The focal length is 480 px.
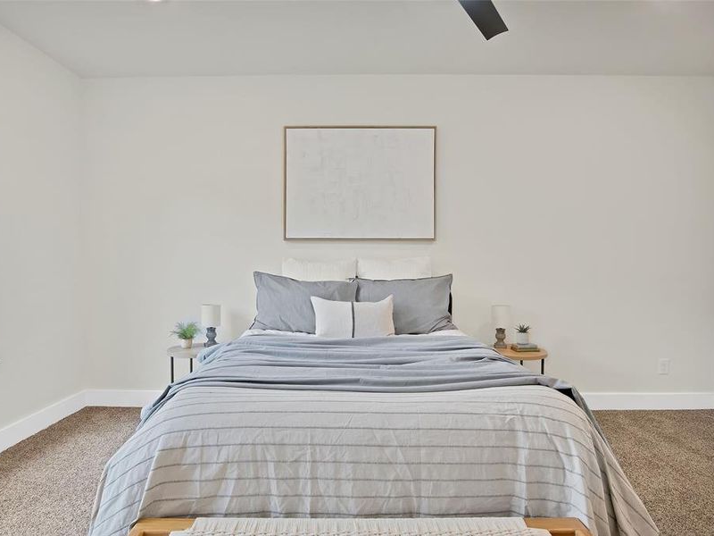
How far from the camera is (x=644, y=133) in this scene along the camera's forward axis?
3914 millimetres

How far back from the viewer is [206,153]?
12.7ft

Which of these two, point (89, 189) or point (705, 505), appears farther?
point (89, 189)

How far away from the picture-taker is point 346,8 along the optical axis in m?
2.83

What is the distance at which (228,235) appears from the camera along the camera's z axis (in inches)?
153

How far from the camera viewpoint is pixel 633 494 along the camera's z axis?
176 cm

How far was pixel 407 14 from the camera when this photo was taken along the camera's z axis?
2.91 meters

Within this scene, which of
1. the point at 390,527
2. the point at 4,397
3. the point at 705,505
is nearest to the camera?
the point at 390,527

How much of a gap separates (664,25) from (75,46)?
12.8 feet

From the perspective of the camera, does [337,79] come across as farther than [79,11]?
Yes

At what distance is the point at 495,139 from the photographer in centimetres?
390

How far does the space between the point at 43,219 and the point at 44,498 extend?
77.4 inches

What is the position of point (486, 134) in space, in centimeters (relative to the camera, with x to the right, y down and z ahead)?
(105, -108, 390)

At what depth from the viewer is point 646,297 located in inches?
155

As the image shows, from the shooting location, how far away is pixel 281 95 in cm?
387

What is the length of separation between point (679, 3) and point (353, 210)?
2.41 meters

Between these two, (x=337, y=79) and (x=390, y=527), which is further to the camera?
(x=337, y=79)

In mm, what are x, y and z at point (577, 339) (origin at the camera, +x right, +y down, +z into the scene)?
(1785, 584, 3931)

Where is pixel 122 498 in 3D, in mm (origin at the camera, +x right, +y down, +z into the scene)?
(-766, 754, 1551)

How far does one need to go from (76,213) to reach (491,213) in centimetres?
335

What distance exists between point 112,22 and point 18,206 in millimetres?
1360

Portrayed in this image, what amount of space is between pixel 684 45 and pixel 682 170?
102 centimetres

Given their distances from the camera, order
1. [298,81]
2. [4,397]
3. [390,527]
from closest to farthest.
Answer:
[390,527] < [4,397] < [298,81]
